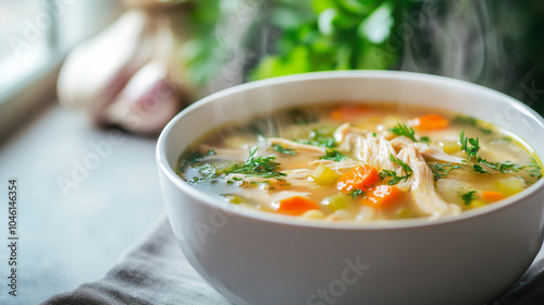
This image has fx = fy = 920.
From where the picture was taken, the sliced carrot near (x=358, y=179) is about 38 cm away.
The vector from the chicken piece near (x=424, y=185) to the chicken soup near (x=361, y=162) has a length of 4 cm.
The z-distance from the camera to the fresh parsley garnish near (x=257, y=166) is 40 cm.
Between the chicken soup and the spot at (x=351, y=23), the nearer to the camera turns out to be the chicken soup.
